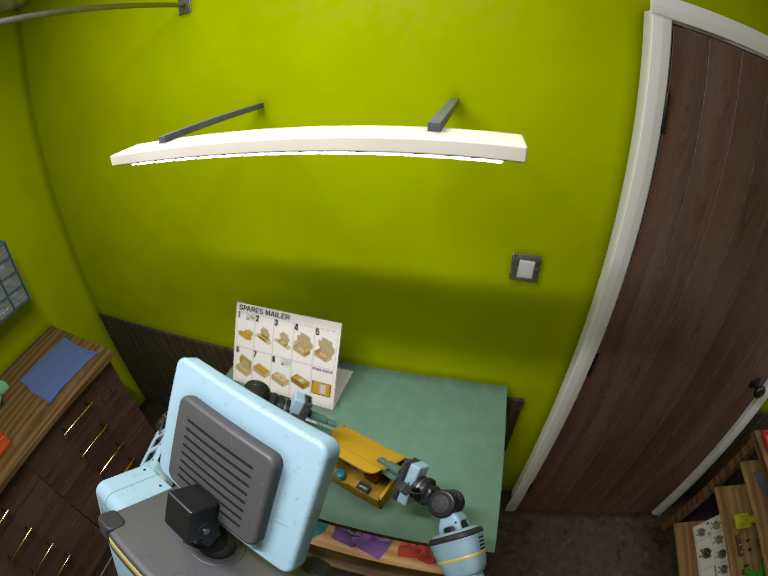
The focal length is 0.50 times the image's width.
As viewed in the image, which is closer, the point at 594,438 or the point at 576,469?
the point at 594,438

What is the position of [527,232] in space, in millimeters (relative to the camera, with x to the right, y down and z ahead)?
(386, -149, 976)

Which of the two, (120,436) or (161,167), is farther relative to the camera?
(120,436)

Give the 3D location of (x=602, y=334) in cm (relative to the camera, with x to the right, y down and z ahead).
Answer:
(61.2, 13.0, 95.0)

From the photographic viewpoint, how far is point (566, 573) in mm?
1283

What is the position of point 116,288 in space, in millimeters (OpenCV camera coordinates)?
(-1361, 3, 1624)

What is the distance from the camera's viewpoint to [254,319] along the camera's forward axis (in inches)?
51.42

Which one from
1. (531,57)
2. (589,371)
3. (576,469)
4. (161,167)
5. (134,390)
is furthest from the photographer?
(134,390)

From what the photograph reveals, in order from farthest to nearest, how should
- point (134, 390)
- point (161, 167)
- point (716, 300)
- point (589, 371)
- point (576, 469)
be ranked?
point (134, 390) → point (576, 469) → point (161, 167) → point (589, 371) → point (716, 300)

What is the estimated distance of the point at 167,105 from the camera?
101.3 cm

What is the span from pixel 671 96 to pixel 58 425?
7.169 feet

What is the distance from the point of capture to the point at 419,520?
0.906 metres

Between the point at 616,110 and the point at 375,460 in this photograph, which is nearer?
the point at 616,110

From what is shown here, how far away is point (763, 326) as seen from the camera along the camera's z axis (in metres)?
0.780

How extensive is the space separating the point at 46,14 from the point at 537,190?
4.062 feet

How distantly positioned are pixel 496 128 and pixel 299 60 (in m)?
0.535

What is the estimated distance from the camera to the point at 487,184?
935 millimetres

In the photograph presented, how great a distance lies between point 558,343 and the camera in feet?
3.758

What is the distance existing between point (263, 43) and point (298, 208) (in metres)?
0.500

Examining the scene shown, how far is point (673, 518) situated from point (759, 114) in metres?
1.802

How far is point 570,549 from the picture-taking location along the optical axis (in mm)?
1382

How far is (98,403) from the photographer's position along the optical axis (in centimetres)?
128.1

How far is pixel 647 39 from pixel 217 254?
1.463 metres
